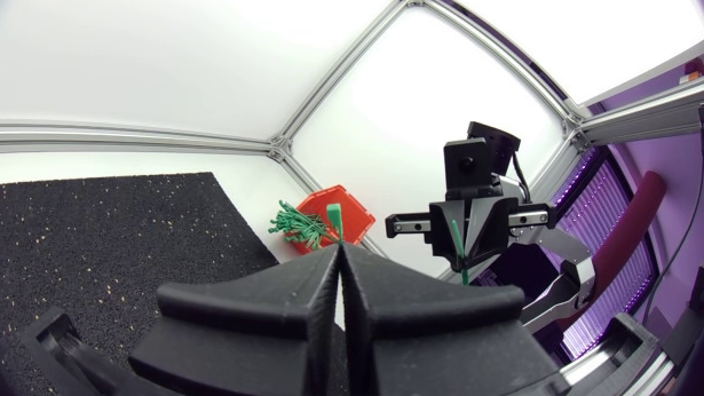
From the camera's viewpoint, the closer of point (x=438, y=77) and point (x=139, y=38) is point (x=139, y=38).
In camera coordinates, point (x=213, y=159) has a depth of 23 in.
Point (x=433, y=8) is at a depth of 26 in.
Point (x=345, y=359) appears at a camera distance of 16 in.
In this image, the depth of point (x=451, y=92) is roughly 27 in.
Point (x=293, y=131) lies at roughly 33 in from the camera.
